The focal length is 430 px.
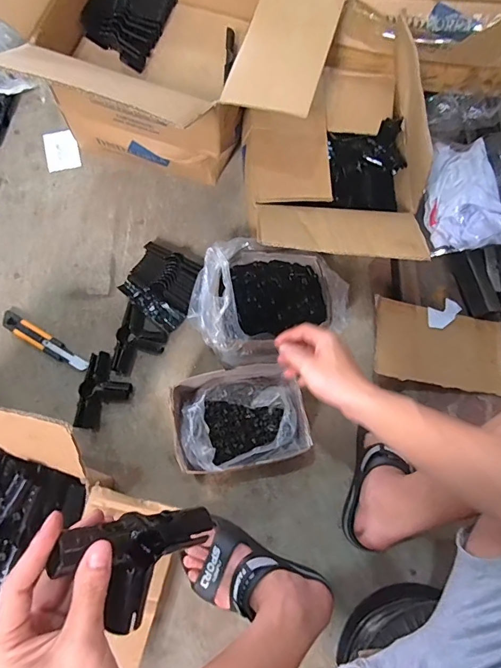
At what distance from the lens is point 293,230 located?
2.140 ft

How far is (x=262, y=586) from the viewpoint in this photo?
23.81 inches

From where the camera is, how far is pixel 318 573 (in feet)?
2.26

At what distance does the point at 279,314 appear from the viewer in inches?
31.25

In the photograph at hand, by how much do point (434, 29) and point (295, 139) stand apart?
0.28 metres

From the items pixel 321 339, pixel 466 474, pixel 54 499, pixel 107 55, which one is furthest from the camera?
pixel 107 55

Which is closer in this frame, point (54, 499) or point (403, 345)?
point (54, 499)

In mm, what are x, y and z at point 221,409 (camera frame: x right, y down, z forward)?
(-50, 131, 748)

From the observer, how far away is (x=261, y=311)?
786 millimetres

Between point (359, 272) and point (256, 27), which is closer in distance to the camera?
point (256, 27)

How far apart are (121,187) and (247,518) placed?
691 mm

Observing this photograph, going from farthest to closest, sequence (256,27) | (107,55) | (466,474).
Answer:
(107,55) → (256,27) → (466,474)

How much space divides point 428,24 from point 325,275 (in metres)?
0.44

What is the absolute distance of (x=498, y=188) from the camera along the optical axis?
2.396ft

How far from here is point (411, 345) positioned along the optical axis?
2.497ft

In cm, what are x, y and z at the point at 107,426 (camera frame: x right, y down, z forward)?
(-25.1, 16.4, 75.7)

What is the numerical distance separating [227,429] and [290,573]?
0.24m

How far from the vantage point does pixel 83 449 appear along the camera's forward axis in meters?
0.74

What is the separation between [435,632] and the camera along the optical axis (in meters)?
0.48

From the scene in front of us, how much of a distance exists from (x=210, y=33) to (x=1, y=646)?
2.919ft

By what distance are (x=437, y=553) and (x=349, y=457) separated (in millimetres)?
204

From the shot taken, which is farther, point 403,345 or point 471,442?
point 403,345

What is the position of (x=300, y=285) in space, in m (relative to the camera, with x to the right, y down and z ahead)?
(0.093, -0.090, 0.789)
